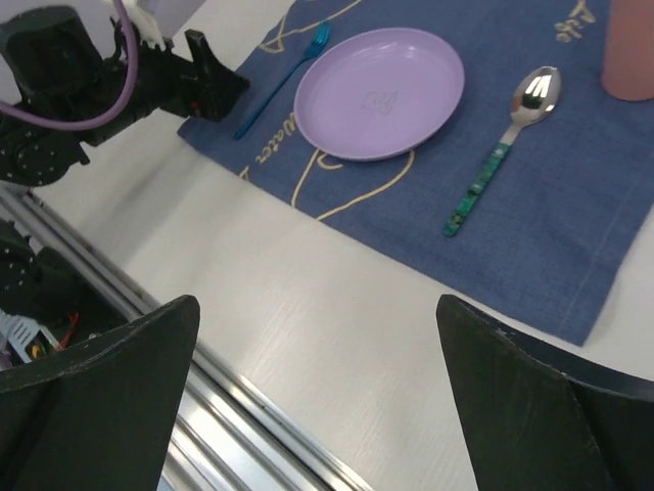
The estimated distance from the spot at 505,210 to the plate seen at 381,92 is 21.6 centimetres.
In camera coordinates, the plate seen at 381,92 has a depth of 49.3 centimetres.
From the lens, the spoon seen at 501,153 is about 40.8 centimetres away.
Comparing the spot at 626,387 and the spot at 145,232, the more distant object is the spot at 145,232.
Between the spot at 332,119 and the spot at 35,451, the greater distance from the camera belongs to the spot at 332,119.
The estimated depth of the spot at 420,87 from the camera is 47.8 centimetres.
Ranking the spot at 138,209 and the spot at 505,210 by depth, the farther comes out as the spot at 138,209.
